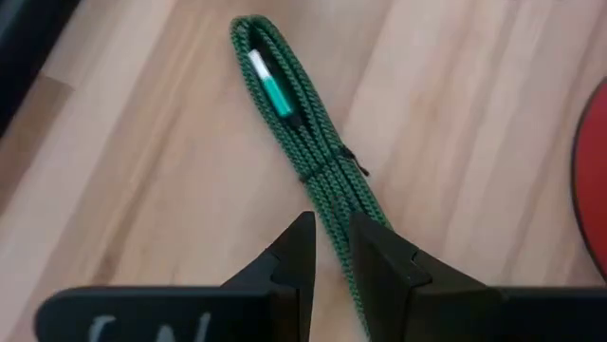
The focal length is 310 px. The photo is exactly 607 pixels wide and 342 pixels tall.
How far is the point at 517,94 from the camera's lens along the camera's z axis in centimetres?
13.4

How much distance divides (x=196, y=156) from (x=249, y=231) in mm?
37

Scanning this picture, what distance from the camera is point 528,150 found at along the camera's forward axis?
13.1 cm

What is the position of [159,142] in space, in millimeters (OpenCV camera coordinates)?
(-59, -13, 124)

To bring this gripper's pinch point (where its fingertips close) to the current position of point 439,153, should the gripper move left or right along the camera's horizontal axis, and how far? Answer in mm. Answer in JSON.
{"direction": "right", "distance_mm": 46}

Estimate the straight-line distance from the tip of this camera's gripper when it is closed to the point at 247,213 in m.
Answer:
0.035

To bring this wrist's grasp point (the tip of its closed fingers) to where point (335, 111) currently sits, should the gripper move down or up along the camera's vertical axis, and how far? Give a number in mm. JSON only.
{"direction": "up", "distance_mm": 45}

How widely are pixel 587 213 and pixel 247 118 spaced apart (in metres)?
0.143

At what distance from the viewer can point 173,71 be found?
0.128 metres

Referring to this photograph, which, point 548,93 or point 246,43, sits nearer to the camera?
point 246,43

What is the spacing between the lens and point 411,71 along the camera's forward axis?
5.26 inches

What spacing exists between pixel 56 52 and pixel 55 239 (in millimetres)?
77

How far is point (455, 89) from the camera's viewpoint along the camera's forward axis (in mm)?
133

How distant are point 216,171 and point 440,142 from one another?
0.308 ft

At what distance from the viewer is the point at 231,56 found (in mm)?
128

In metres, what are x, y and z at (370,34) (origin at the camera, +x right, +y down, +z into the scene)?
(0.028, -0.061, 0.135)

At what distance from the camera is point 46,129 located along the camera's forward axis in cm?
12.3

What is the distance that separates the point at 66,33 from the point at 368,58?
0.421ft

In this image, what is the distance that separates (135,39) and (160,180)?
0.062m

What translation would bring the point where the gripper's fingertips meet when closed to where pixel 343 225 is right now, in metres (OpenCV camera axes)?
(0.003, -0.001, 0.000)

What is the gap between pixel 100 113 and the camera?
0.409 feet

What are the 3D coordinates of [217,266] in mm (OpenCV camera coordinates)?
(-34, 36, 119)

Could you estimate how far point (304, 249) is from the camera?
0.078 m
